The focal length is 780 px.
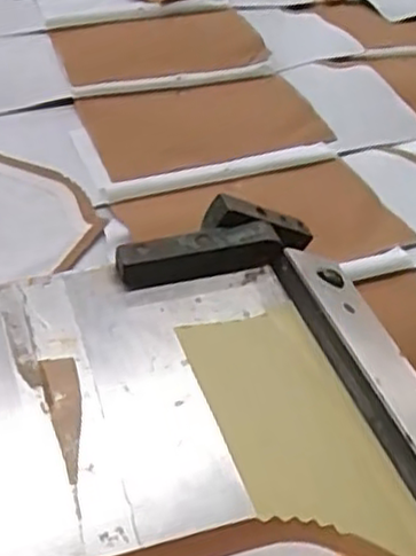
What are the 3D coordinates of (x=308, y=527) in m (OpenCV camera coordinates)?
(0.036, 0.088, 0.284)

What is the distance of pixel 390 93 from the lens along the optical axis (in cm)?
76.8

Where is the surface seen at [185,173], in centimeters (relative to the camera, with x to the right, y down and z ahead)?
(-1.9, -8.5, 62.6)

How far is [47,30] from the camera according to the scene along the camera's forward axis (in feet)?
2.609

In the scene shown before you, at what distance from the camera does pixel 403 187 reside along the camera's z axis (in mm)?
641

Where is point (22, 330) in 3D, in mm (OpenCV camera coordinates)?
(-82, 23, 344)

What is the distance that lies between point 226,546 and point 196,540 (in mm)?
11

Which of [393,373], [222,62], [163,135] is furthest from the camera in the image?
[222,62]

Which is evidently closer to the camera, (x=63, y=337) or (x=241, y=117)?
(x=63, y=337)

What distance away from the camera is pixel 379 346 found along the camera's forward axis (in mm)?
358

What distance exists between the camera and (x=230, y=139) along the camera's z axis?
0.670 m

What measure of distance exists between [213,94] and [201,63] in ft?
0.134

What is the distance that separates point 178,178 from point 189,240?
0.251 meters

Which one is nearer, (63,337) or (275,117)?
(63,337)

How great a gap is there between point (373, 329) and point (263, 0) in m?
0.631

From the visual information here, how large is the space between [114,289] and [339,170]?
1.116ft

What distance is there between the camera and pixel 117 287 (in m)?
0.369

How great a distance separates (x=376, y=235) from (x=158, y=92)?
26.6cm

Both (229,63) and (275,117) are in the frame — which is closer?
(275,117)

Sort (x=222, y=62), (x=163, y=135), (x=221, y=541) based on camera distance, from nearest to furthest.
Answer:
(x=221, y=541) < (x=163, y=135) < (x=222, y=62)

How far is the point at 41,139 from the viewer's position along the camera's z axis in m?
0.678

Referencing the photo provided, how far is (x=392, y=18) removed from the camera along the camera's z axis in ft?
2.921

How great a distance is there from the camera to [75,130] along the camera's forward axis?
67.5 centimetres
